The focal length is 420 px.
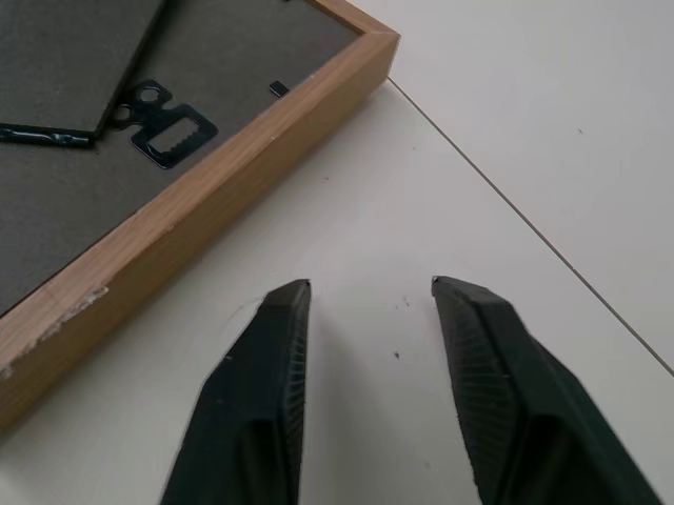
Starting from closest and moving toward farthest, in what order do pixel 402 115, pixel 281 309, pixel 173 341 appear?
1. pixel 281 309
2. pixel 173 341
3. pixel 402 115

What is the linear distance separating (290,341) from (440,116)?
0.372ft

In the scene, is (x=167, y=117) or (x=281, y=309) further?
(x=167, y=117)

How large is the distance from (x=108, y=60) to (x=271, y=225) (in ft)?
0.240

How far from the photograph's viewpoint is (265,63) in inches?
5.32

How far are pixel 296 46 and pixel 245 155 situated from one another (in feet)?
0.171

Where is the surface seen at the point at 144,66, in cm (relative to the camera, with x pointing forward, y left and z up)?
(13.2, 6.0, 5.9)

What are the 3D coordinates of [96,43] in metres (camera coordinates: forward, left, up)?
(0.130, 0.074, 0.066)

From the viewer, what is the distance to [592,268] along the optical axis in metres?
0.128

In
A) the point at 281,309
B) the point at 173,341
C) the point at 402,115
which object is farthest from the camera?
the point at 402,115

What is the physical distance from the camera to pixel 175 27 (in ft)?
0.463

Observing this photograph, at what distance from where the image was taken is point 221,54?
13.6cm

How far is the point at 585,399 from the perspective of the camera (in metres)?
0.061

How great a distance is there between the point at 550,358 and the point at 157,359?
0.087 metres

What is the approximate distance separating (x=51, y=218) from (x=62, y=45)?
2.50 inches

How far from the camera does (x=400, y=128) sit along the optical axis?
0.147 meters

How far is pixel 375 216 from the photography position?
12.9 cm

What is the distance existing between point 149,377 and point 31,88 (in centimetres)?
8.8

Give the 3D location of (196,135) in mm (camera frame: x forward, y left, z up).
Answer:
(118, 39, 33)

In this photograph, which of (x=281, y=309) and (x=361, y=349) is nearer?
(x=281, y=309)

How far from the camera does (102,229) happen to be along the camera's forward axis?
100mm

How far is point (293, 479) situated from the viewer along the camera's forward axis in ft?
0.224
